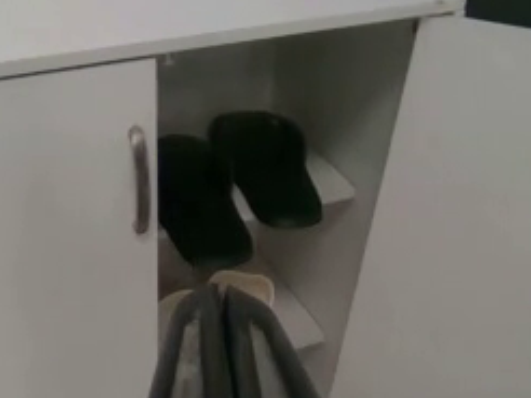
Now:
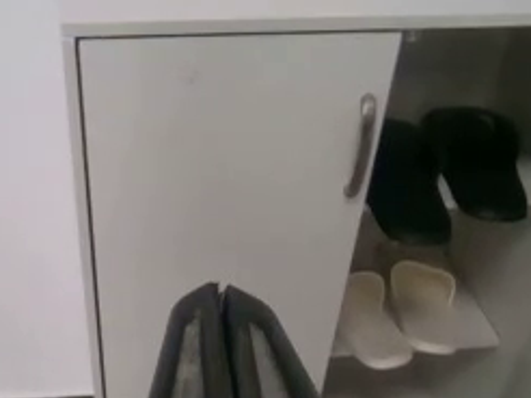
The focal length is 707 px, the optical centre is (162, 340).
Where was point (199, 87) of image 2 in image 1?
out of view
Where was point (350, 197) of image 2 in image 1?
[141, 233]
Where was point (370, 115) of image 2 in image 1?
[141, 147]
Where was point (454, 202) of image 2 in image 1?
[251, 213]
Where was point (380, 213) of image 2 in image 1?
[178, 239]
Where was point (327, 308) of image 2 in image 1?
[143, 346]
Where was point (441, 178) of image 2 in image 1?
[235, 189]
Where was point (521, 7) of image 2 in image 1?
[270, 18]
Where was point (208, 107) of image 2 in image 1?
out of view
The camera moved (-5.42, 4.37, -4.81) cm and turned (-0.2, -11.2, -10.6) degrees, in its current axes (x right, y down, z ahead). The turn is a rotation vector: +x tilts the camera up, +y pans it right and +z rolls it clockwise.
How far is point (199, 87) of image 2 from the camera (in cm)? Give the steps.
Match in image 1: out of view, so can't triangulate
Depth ≈ 52.7 cm
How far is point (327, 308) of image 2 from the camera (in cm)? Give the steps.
Match in image 1: (143, 346)
Lens distortion: small
Corrected for the turn = (143, 346) rotated by (0.2, 11.2, 10.6) degrees = (281, 353)
Shift in x = 281 − 327 = -46 px
Pixels from centre = 281 − 162 = 119 px
Depth = (focal length × move right − pixels from centre × move ahead) ÷ shift = (707 × (-5.42) − 119 × (-4.81)) ÷ (-46) = (-3831.94 − (-572.39)) ÷ (-46) = -3259.55 ÷ (-46) = 70.9 cm
